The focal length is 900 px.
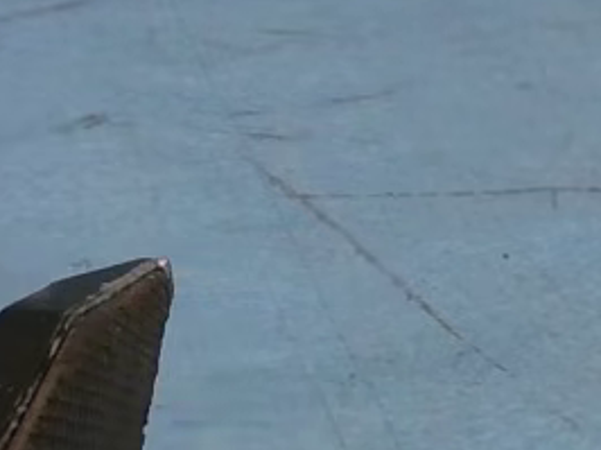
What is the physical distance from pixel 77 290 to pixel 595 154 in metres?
0.193

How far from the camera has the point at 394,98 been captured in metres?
0.270

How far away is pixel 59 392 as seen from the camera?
0.076 metres

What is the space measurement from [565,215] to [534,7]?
124mm

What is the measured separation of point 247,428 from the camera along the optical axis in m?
0.175

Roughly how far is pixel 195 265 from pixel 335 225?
0.036m

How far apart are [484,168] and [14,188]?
12.3 cm

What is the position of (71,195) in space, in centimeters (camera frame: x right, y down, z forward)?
(-5.7, -0.7, 23.0)

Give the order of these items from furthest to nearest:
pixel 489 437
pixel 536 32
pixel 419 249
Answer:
pixel 536 32, pixel 419 249, pixel 489 437

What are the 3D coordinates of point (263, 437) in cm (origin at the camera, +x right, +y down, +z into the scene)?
(-0.7, 4.1, 17.3)

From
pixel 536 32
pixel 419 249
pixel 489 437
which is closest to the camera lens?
pixel 489 437

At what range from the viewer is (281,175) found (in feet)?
0.785

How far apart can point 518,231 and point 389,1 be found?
13.3cm

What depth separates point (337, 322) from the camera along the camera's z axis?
0.648 feet

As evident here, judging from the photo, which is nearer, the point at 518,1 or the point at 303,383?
the point at 303,383

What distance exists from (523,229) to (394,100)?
6.8 cm

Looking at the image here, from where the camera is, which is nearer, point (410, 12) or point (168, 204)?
point (168, 204)

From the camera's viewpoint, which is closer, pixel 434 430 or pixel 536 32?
pixel 434 430

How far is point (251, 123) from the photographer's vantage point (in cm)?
25.9

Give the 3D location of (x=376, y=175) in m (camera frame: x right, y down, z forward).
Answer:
(0.021, -0.013, 0.240)

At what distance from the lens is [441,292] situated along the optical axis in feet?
0.671

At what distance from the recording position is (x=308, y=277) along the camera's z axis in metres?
0.208

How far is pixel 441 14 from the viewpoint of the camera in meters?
0.315
